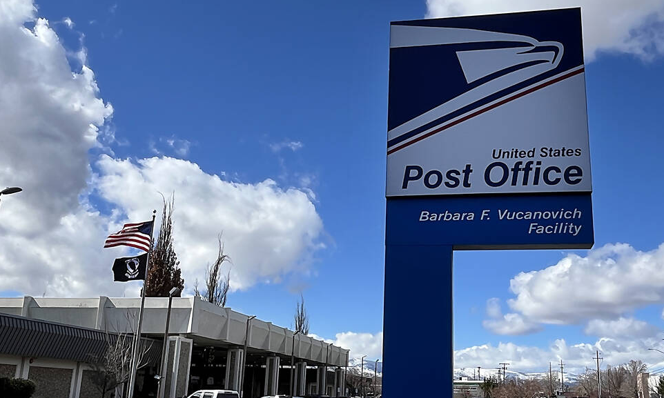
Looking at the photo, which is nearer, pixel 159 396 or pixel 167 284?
pixel 159 396

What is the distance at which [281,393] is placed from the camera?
7580 cm

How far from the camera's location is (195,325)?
126ft

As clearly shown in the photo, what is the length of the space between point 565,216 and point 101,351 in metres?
32.9

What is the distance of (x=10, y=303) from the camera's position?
4172 cm

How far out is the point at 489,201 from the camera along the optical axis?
10.7 m

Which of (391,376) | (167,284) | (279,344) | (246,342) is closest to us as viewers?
(391,376)

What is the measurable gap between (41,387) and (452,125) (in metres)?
31.0

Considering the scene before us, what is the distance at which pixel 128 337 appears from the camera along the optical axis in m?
38.0

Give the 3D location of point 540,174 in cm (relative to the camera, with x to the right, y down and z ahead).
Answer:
(362, -42, 1067)

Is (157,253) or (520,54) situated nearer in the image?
(520,54)

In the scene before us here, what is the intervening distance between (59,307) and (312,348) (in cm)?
2879

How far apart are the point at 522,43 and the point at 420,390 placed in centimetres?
664

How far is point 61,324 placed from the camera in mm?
33427

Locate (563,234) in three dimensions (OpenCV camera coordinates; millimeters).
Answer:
(3860, 598, 10217)

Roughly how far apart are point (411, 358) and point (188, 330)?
30.6 metres

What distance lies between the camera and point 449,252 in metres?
10.6

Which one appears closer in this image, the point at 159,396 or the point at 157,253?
the point at 159,396

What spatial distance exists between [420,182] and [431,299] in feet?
7.00

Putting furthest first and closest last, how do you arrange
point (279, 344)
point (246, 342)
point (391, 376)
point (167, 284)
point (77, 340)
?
point (167, 284), point (279, 344), point (246, 342), point (77, 340), point (391, 376)

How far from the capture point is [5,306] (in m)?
41.8

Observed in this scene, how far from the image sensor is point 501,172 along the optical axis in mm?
10867

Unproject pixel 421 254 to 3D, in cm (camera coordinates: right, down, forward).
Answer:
(155, 97, 1064)
